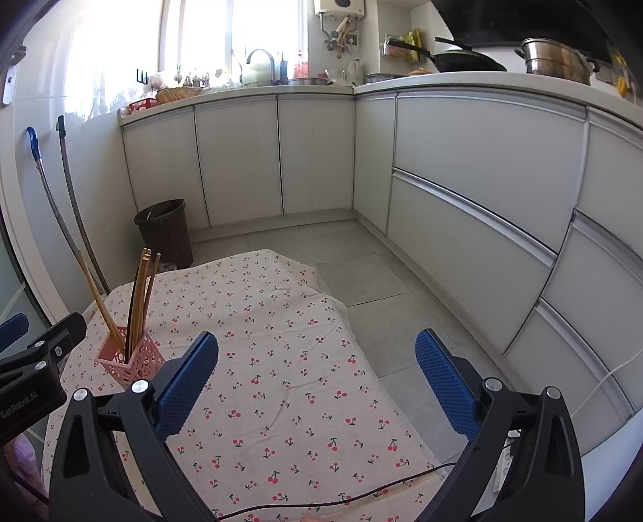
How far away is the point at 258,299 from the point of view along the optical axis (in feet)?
1.570

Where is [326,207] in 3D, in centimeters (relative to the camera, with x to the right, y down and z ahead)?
(5.4, -32.6, 137.4)

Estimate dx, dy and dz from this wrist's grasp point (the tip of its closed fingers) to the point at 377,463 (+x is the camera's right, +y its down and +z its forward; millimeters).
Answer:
(73, 206, 96)

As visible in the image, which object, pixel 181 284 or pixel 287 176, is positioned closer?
pixel 181 284

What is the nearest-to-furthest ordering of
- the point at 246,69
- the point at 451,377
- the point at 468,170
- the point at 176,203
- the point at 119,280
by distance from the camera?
the point at 451,377 < the point at 468,170 < the point at 119,280 < the point at 176,203 < the point at 246,69

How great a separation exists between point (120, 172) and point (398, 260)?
140.7 cm

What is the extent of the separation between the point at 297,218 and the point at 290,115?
0.566 m

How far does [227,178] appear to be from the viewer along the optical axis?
1122 mm

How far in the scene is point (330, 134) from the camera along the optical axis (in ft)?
3.754

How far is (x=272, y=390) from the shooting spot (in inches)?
12.74

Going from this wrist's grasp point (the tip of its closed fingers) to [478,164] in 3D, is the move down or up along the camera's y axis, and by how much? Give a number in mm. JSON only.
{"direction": "up", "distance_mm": 308}

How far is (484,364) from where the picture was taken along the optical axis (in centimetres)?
59.3

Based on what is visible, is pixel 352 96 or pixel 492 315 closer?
pixel 492 315

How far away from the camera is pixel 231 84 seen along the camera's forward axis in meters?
1.289

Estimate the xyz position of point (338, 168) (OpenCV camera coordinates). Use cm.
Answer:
(11.6, -52.2, 125.7)

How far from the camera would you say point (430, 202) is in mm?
756

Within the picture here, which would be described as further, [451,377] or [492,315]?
[492,315]

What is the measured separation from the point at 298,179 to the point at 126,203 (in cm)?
90.6

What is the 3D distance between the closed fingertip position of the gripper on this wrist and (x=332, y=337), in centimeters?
29.4

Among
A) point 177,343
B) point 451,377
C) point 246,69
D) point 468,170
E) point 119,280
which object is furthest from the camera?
point 246,69

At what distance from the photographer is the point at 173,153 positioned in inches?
38.13

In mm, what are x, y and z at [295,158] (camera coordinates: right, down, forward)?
(-106, -544, 1168)

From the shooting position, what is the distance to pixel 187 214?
3.790 feet

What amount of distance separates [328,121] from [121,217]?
1116mm

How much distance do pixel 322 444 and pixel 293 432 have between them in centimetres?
4.0

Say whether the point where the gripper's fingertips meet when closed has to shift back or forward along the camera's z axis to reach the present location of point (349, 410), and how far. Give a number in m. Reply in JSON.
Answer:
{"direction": "forward", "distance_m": 0.165}

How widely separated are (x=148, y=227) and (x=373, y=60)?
1.652m
